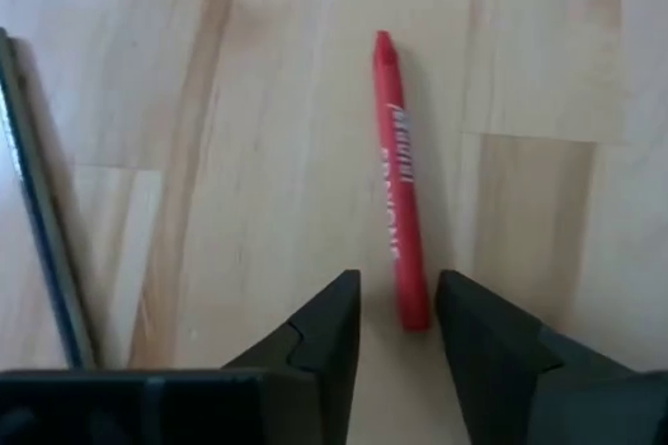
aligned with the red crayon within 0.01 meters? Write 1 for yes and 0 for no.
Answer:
0
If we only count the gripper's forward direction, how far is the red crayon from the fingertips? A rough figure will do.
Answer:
approximately 0.01 meters
